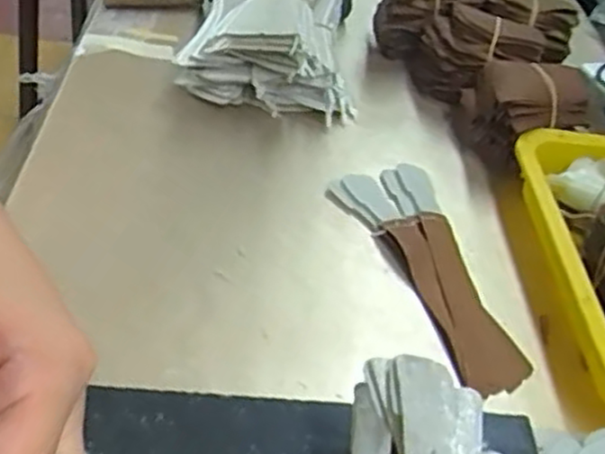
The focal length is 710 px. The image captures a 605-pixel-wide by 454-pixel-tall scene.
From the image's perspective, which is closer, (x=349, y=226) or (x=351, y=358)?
(x=351, y=358)

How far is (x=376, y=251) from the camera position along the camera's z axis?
480mm

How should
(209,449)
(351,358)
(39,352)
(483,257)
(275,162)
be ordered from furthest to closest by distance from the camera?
(275,162), (483,257), (351,358), (209,449), (39,352)

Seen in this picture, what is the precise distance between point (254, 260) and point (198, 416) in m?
0.154

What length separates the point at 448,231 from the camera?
1.628 feet

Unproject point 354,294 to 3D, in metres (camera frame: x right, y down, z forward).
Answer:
(0.033, 0.042, 0.448)

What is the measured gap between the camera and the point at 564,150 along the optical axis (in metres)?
0.539

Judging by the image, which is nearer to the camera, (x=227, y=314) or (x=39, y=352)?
(x=39, y=352)

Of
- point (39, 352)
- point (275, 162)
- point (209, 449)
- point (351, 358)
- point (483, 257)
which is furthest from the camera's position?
point (275, 162)

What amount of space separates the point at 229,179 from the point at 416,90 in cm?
21.2

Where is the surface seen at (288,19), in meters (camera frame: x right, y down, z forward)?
(-0.011, -0.168, 0.572)

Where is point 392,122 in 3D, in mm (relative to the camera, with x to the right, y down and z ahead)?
(77, -89, 605)

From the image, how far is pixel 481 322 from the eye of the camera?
44.4 cm

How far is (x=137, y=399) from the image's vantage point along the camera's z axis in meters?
0.322

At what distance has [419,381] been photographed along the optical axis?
27.3cm

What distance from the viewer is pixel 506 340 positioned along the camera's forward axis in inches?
17.16

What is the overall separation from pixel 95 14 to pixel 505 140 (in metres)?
0.401

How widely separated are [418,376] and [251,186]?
0.275m

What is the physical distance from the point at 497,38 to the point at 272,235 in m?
0.281

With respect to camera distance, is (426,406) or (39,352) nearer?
(39,352)

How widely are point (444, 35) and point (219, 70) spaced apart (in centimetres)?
20.1

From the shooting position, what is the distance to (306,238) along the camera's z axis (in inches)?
18.96

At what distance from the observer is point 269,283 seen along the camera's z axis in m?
0.445
